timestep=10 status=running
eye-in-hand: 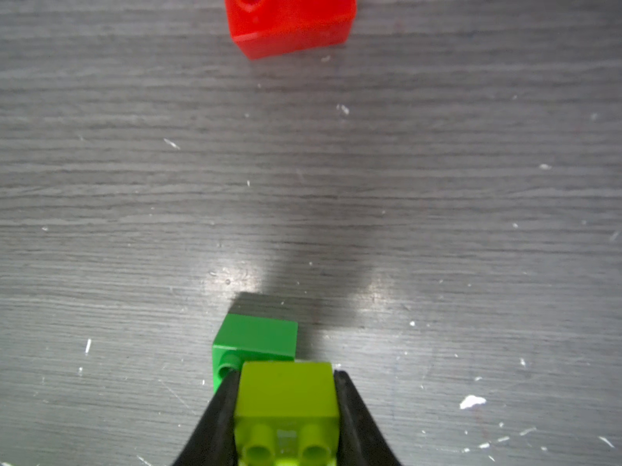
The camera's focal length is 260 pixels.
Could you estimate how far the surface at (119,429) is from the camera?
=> 139 millimetres
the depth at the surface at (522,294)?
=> 106 millimetres
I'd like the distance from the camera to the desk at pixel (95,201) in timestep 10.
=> 99 millimetres
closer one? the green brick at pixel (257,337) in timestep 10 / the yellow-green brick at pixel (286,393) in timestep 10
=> the yellow-green brick
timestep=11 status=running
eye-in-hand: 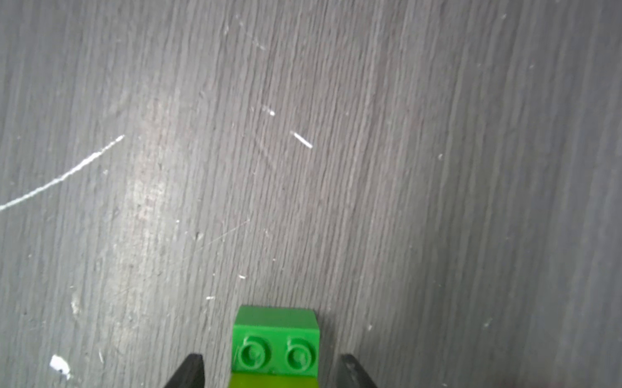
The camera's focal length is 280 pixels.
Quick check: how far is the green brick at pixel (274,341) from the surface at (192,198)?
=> 62 millimetres
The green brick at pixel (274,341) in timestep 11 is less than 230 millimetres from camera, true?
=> yes
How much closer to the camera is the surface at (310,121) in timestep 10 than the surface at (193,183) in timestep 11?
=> 24 millimetres
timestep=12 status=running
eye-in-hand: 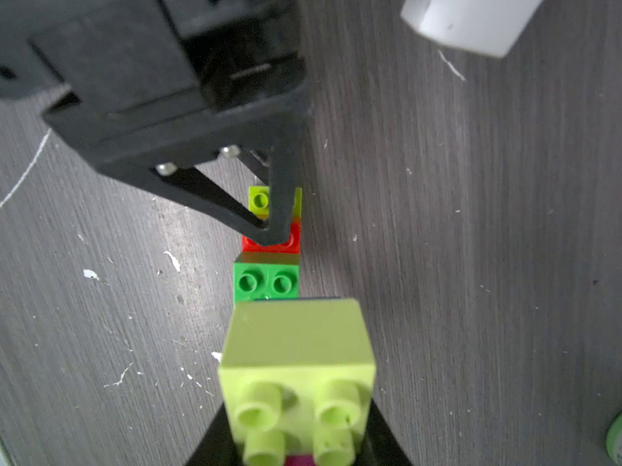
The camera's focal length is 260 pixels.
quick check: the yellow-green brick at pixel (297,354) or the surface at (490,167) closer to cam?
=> the yellow-green brick at pixel (297,354)
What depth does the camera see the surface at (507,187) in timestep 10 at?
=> 94 millimetres
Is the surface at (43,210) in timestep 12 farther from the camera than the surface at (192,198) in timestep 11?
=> yes
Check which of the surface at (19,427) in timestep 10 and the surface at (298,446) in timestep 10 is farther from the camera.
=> the surface at (19,427) in timestep 10
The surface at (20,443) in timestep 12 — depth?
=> 209 millimetres
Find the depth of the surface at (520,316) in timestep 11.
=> 126 millimetres
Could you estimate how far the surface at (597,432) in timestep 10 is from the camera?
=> 126 millimetres
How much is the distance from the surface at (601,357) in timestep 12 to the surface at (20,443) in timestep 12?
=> 468 millimetres
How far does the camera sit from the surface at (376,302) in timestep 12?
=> 190 millimetres
